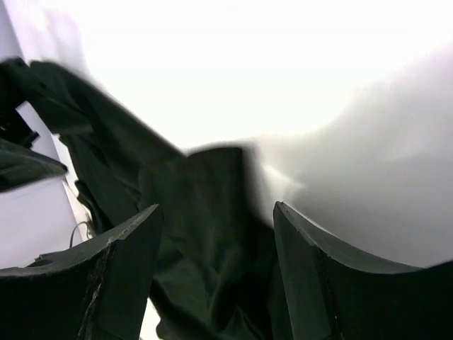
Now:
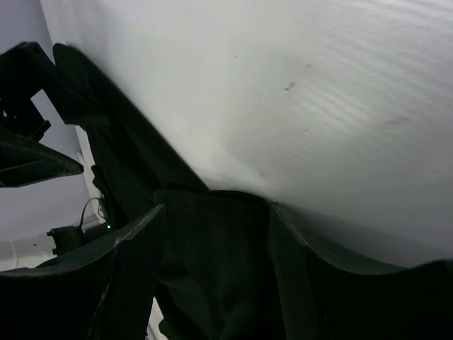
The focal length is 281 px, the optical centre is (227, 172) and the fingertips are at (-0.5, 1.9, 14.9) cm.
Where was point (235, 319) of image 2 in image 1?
[224, 270]
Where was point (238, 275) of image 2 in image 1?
[225, 223]
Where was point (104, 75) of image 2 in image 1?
[85, 83]
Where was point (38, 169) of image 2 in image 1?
[23, 173]
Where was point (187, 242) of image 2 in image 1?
[176, 214]
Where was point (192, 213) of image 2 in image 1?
[175, 180]
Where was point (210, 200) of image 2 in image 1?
[192, 161]
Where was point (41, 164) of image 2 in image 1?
[26, 168]
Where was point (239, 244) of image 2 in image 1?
[222, 191]
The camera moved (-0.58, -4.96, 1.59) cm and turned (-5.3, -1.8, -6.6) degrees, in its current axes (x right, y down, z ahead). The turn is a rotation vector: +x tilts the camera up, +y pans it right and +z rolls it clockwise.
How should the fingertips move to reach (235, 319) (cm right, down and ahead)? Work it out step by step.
In image 1: (224, 270)
Lens distortion: small
With the camera's turn undone = (224, 270) rotated by (5.3, 1.8, 6.6) degrees = (223, 241)
Disparity in y = 241 - 319 = -78 px
Pixels from centre = 241 - 172 = 69 px
Depth = (focal length * move down - pixels from centre * move ahead) / disparity = (281 * (-4.96) - 69 * 1.59) / (-78) = (-1393.76 - 109.71) / (-78) = -1503.47 / (-78) = 19.3 cm
Right of the camera = (x - centre x) * depth / focal length = (235 - 227) * 19.3 / 281 = 0.5 cm
Down from the camera = (y - centre y) * depth / focal length = (319 - 172) * 19.3 / 281 = 10.1 cm
From the fingertips = (right, down, depth) - fingertips = (0.5, 10.1, 19.3) - (-0.5, 1.9, 14.9) = (1.0, 8.2, 4.4) cm
Would closing now pinch that exact spot? no
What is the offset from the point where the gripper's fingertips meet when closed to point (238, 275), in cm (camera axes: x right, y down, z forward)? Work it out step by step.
In image 1: (225, 223)
Lens distortion: small
With the camera's turn undone = (225, 223) rotated by (5.3, 1.8, 6.6) degrees = (229, 197)
Disparity in y = 197 - 275 = -78 px
Pixels from centre = 197 - 172 = 25 px
Depth = (focal length * move down - pixels from centre * move ahead) / disparity = (281 * (-4.96) - 25 * 1.59) / (-78) = (-1393.76 - 39.75) / (-78) = -1433.51 / (-78) = 18.4 cm
Right of the camera = (x - centre x) * depth / focal length = (238 - 227) * 18.4 / 281 = 0.7 cm
Down from the camera = (y - centre y) * depth / focal length = (275 - 172) * 18.4 / 281 = 6.7 cm
From the fingertips = (right, down, depth) - fingertips = (0.7, 6.7, 18.4) - (-0.5, 1.9, 14.9) = (1.2, 4.8, 3.5) cm
Would closing now pinch that exact spot? no
